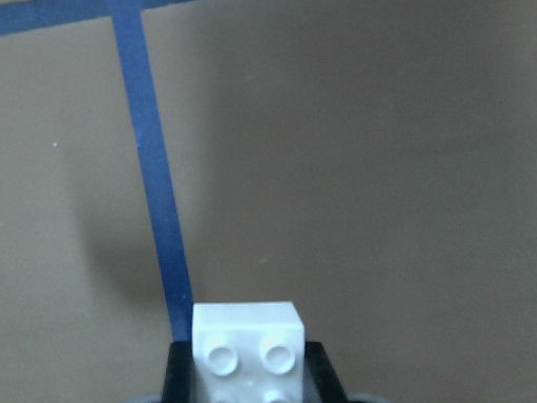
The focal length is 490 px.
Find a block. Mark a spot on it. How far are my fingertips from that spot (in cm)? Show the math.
Where the fingertips would meet: pixel (251, 366), depth: about 16.0 cm
Block: pixel (246, 344), depth: about 13.7 cm
Forward = object depth - fingertip depth = 13.7 - 16.0 = -2.3 cm
Right of the fingertips: about -0.3 cm
Down from the fingertips: about -1.4 cm
Distance = sqrt(forward^2 + right^2 + down^2) = sqrt((-2.3)^2 + (-0.3)^2 + (-1.4)^2) = 2.7 cm
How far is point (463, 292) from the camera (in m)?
0.18
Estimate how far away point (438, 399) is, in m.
0.19
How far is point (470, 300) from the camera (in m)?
0.18
